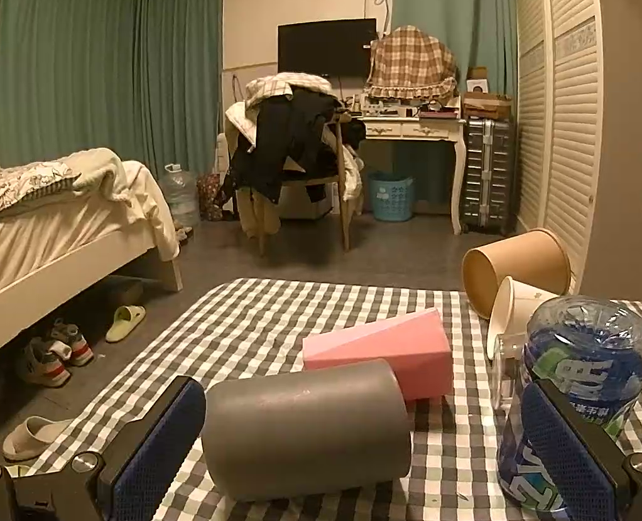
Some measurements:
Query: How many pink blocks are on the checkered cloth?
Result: One pink block
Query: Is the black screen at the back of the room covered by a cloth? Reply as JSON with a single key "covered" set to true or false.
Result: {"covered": false}
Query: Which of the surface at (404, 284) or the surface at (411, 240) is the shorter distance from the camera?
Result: The surface at (404, 284) sits closer.
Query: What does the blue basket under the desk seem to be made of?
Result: Plastic
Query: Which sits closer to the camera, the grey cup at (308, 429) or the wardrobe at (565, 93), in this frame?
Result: The grey cup, it seems.
